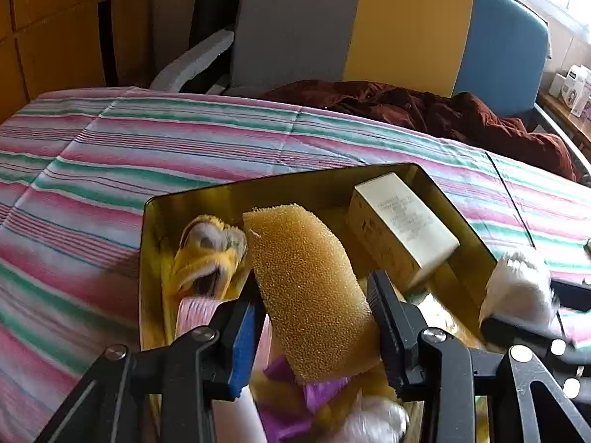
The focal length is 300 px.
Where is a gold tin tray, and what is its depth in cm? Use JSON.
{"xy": [324, 192], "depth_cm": 30.0}
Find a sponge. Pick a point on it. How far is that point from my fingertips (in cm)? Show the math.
Where the fingertips would meet: at (314, 277), depth ≈ 13.1 cm
Sponge: at (327, 331), depth ≈ 8.9 cm
Forward = object depth − fingertip depth = 8.9 − 13.1 = -4.2 cm
Right of the fingertips ≈ 0.4 cm
Down from the fingertips ≈ 0.7 cm
Distance = √(forward² + right² + down²) = √((-4.2)² + 0.4² + 0.7²) = 4.3 cm
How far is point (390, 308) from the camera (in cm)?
9.1
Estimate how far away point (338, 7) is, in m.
0.799
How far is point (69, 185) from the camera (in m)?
0.285
